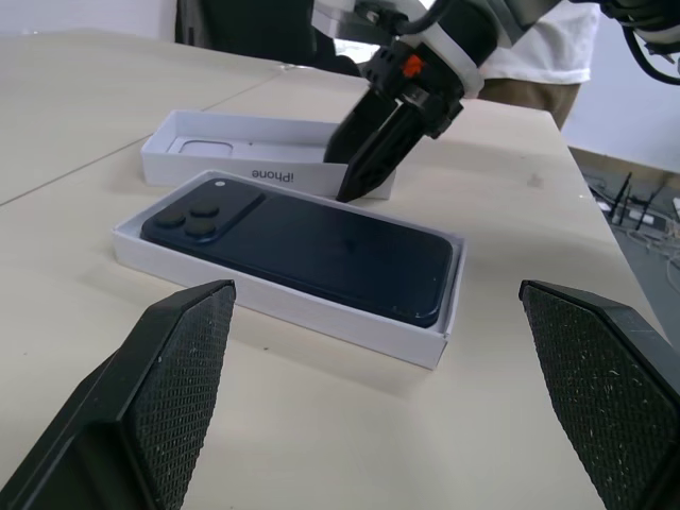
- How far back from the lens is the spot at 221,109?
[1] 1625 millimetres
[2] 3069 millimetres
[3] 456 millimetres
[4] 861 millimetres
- [3] 456 millimetres
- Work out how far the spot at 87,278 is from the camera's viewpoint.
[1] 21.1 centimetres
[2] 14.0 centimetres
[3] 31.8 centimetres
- [1] 21.1 centimetres
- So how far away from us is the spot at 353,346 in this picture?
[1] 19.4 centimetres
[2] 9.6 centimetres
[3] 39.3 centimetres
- [1] 19.4 centimetres
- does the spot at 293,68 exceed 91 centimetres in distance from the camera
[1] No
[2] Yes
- [1] No
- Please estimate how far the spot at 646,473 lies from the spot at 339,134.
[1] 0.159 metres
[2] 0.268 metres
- [2] 0.268 metres
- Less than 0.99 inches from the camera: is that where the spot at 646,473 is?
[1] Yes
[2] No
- [2] No
